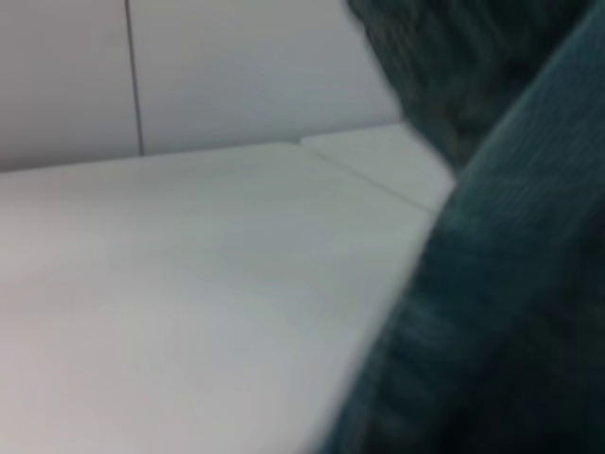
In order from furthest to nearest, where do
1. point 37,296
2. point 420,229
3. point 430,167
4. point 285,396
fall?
point 430,167
point 420,229
point 37,296
point 285,396

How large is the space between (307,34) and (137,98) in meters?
0.223

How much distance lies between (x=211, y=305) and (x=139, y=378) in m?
0.082

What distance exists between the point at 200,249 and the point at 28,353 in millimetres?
159

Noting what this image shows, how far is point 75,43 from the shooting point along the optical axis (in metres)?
0.608

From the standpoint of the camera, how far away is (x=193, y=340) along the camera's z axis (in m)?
0.342

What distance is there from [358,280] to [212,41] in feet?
1.271

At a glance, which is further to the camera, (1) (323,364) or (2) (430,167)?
(2) (430,167)

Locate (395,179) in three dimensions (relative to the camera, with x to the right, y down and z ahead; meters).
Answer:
(0.097, -0.055, 0.642)

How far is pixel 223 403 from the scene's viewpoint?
0.292 meters

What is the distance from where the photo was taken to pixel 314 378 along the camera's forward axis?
1.023 ft

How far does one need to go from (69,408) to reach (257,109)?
1.676 feet

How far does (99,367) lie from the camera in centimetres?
31.6

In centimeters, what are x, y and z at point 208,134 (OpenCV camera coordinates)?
(-12.6, -11.8, 71.9)

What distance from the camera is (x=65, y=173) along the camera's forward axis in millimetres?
625

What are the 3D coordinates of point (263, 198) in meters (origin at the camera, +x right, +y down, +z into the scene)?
(-0.046, -0.030, 0.572)

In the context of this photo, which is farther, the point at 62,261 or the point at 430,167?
the point at 430,167

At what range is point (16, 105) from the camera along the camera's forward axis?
2.002 ft

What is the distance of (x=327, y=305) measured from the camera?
38.4cm

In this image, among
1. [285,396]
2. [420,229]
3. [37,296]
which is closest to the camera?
[285,396]

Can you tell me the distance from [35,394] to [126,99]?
0.435 metres

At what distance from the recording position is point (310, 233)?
495 millimetres

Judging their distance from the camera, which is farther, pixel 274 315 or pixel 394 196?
pixel 394 196
